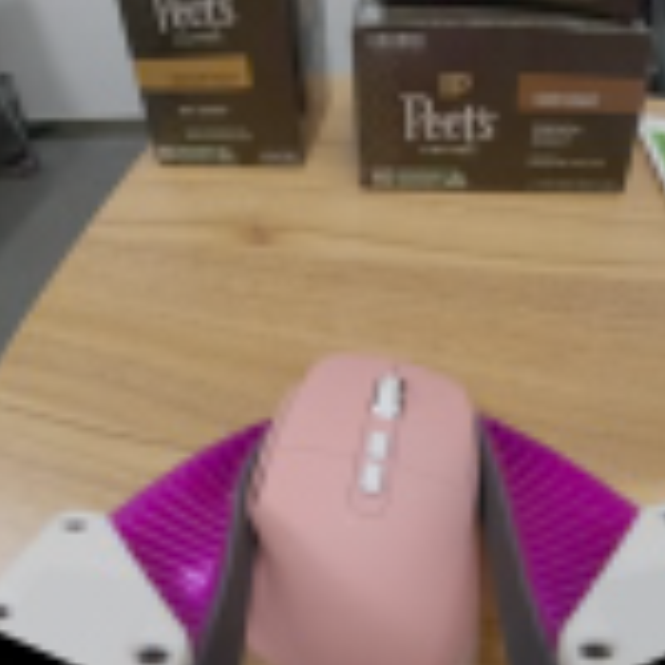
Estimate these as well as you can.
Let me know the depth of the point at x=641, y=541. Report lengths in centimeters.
~9.2 cm

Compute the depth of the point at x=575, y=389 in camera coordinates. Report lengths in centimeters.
~21.8 cm

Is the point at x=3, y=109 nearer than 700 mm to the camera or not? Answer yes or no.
No

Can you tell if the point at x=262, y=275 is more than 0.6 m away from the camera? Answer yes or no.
No

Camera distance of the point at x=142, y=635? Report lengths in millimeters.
~75 mm

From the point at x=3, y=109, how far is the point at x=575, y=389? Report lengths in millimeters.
~1906 mm

